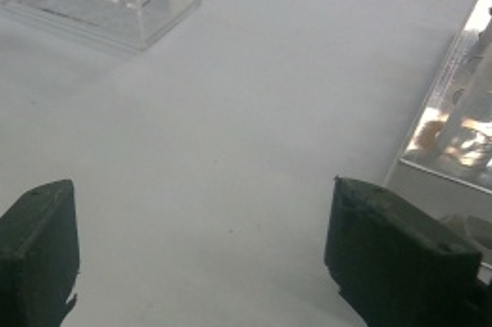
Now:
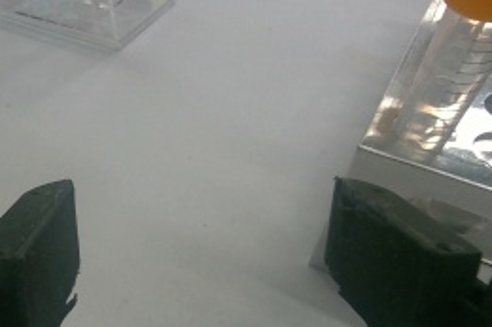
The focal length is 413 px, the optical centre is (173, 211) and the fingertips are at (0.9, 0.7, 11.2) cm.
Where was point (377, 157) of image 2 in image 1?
[418, 172]
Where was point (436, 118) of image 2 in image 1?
[478, 133]
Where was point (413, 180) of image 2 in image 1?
[452, 196]
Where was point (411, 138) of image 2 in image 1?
[453, 154]
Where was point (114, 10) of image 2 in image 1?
[141, 9]
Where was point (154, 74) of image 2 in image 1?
[179, 75]
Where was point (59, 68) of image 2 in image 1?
[84, 67]
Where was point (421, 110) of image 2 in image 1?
[465, 125]
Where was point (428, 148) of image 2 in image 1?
[468, 164]
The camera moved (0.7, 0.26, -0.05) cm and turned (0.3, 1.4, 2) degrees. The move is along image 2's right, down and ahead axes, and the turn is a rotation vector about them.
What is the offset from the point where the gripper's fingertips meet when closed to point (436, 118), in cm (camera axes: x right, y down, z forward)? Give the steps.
Match in image 1: (478, 133)
Lens distortion: small
With the camera's turn undone = (478, 133) rotated by (-0.3, -1.4, -2) degrees = (460, 126)
Shift in x = 460 − 436 = 24 px
Pixels from centre = 460 − 173 = 287 px
Depth = (focal length × move right − pixels from centre × move ahead) ÷ shift = (413 × 0.7 − 287 × (-0.05)) ÷ 24 = (289.1 − (-14.35)) ÷ 24 = 303.45 ÷ 24 = 12.6 cm
Right of the camera = (x − centre x) × depth ÷ focal length = (436 − 173) × 12.6 ÷ 413 = 8.0 cm
Down from the camera = (y − centre y) × depth ÷ focal length = (118 − 211) × 12.6 ÷ 413 = -2.8 cm
Offset = (right, down, depth) − fingertips = (8.0, -2.8, 12.6) − (0.9, 0.7, 11.2) = (7.1, -3.5, 1.4) cm
Between the fingers? no
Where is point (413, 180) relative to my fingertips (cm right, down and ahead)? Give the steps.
Match in image 1: (452, 196)
Lens distortion: small
With the camera's turn undone = (452, 196) rotated by (-0.3, -1.4, -2) degrees = (437, 189)
Shift in x = 437 − 413 = 24 px
Pixels from centre = 437 − 173 = 264 px
Depth = (focal length × move right − pixels from centre × move ahead) ÷ shift = (413 × 0.7 − 264 × (-0.05)) ÷ 24 = (289.1 − (-13.2)) ÷ 24 = 302.3 ÷ 24 = 12.6 cm
Right of the camera = (x − centre x) × depth ÷ focal length = (413 − 173) × 12.6 ÷ 413 = 7.3 cm
Down from the camera = (y − centre y) × depth ÷ focal length = (180 − 211) × 12.6 ÷ 413 = -0.9 cm
Offset = (right, down, depth) − fingertips = (7.3, -0.9, 12.6) − (0.9, 0.7, 11.2) = (6.4, -1.6, 1.4) cm
Between the fingers? no
